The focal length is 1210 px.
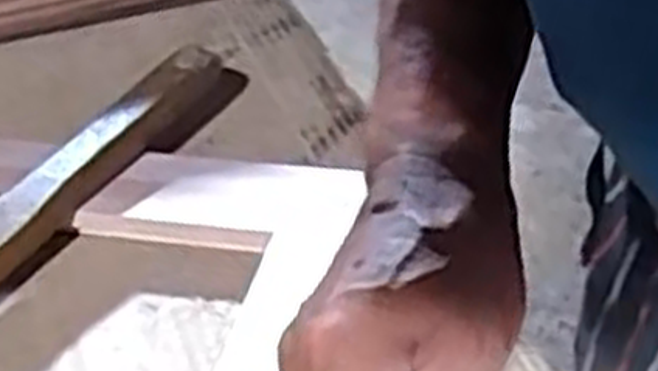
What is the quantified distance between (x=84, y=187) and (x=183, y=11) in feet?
0.813

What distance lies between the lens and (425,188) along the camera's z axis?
425 millimetres

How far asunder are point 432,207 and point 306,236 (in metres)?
0.166

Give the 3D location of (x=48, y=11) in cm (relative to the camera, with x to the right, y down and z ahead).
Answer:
(-18.9, -11.7, 80.5)

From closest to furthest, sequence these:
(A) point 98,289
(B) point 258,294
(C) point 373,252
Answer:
(C) point 373,252, (B) point 258,294, (A) point 98,289

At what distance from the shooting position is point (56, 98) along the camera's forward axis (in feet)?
2.511

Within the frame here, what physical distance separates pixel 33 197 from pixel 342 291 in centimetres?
24.2

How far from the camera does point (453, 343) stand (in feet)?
1.310

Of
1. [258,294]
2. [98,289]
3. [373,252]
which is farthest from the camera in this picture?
[98,289]

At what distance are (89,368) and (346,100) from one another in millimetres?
263

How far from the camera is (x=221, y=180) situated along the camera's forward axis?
0.612 metres

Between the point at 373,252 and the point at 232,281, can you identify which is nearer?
the point at 373,252

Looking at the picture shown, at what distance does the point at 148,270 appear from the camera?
0.905 metres

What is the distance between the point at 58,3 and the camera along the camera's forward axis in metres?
0.805

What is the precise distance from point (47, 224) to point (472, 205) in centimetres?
25.6

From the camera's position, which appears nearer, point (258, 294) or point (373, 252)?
point (373, 252)

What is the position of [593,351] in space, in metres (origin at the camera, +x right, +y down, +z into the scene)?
(0.135, 0.085, 0.626)

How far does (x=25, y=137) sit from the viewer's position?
0.741 metres

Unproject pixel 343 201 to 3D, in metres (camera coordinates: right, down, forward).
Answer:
(0.007, 0.008, 0.583)

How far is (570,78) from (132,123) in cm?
30.0

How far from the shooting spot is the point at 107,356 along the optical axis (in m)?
0.550

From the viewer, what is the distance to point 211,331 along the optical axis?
0.563 metres
